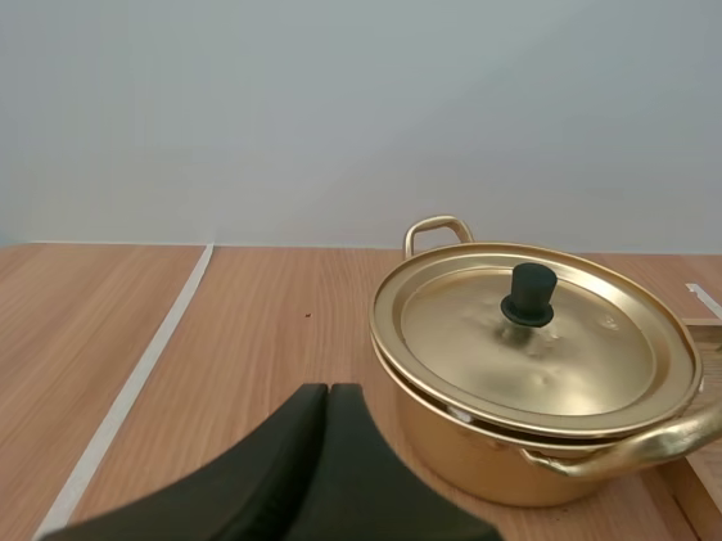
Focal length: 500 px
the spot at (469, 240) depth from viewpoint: 35.3 cm
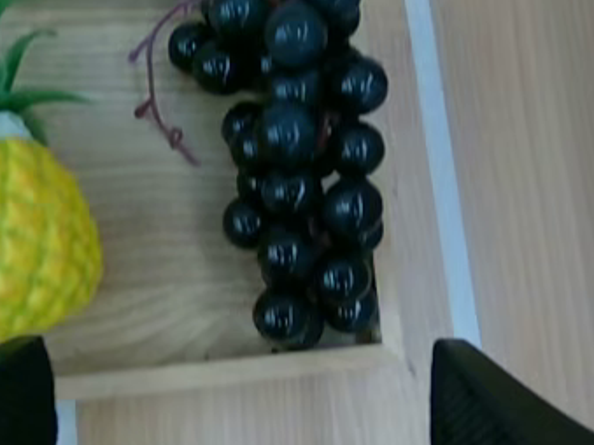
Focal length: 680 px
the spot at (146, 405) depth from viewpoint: 26.3 cm
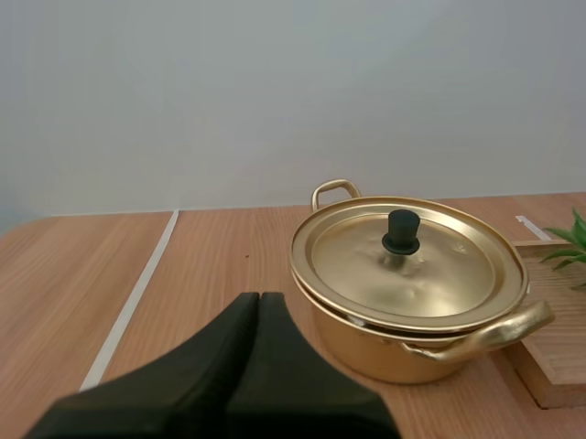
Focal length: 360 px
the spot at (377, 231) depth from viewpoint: 29.2 cm
